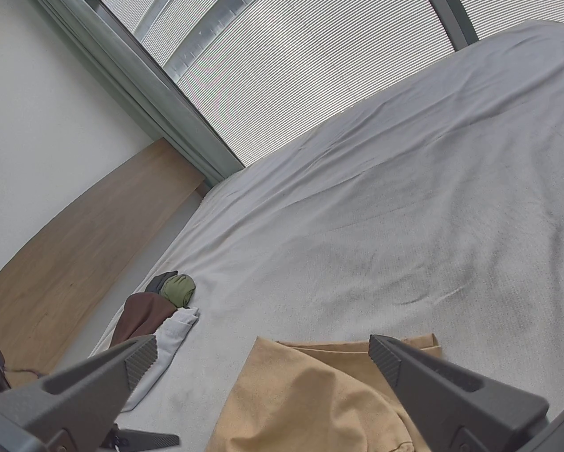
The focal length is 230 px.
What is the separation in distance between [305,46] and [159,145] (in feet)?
3.27

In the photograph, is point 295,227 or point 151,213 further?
point 151,213

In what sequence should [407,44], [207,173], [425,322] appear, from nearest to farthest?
[425,322], [407,44], [207,173]

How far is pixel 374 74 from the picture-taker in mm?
955

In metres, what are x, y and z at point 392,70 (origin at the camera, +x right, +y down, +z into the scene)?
(0.545, -0.737, 0.924)

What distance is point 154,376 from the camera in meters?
0.36

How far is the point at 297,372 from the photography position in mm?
194

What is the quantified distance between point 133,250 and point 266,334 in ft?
3.05

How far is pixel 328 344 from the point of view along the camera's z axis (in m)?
0.23

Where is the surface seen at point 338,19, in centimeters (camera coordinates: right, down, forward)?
(28.3, -94.2, 82.9)

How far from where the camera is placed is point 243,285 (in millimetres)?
435

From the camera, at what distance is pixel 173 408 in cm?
28.8

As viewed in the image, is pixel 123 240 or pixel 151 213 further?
pixel 151 213

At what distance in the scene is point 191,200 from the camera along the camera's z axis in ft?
4.37

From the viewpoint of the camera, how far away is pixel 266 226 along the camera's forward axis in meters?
0.55

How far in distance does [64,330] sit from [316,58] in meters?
1.61

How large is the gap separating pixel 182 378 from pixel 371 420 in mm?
338

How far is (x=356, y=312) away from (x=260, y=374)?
0.419ft

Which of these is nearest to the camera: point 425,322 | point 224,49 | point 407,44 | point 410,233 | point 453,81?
point 425,322

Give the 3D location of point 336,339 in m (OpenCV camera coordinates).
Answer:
(0.062, 0.126, 0.241)

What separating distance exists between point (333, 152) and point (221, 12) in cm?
101.1

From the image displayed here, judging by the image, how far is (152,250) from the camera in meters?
1.04

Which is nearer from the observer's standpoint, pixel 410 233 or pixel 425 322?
pixel 425 322
